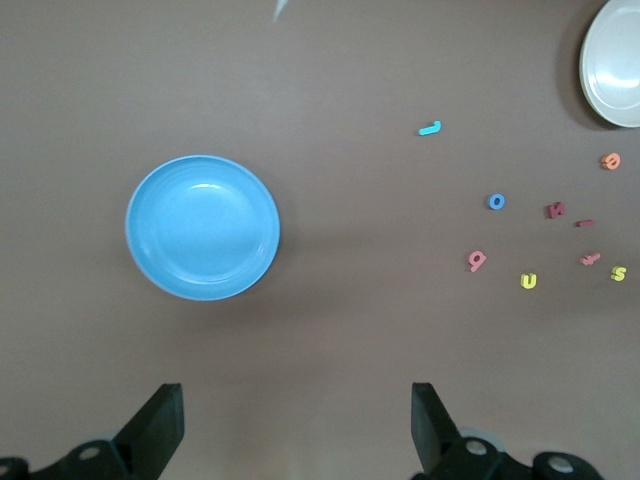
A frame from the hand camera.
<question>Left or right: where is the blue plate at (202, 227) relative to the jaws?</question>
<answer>left</answer>
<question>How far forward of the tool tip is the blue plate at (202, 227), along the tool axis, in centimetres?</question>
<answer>37.4</answer>
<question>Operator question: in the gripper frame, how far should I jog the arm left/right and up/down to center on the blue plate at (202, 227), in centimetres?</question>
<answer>left 15.6, then up 5.3</answer>
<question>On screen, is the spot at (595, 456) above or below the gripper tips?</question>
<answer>below</answer>
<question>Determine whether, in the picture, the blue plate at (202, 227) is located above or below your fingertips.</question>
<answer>above</answer>
